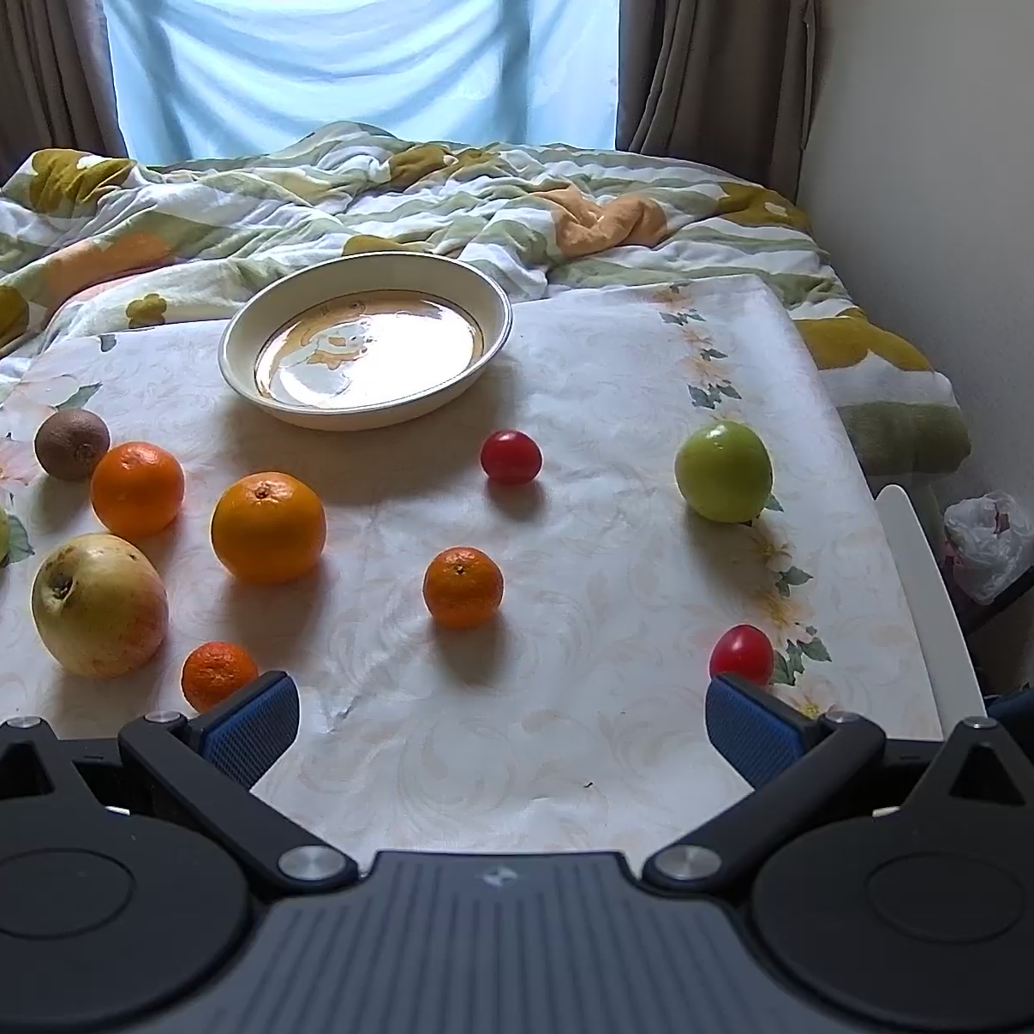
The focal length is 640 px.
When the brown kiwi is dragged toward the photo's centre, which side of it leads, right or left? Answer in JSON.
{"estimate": "right"}
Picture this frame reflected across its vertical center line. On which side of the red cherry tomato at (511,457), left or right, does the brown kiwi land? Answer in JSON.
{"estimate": "right"}
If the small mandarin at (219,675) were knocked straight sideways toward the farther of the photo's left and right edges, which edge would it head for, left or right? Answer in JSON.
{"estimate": "right"}
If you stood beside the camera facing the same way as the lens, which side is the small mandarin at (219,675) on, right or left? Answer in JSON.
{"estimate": "left"}
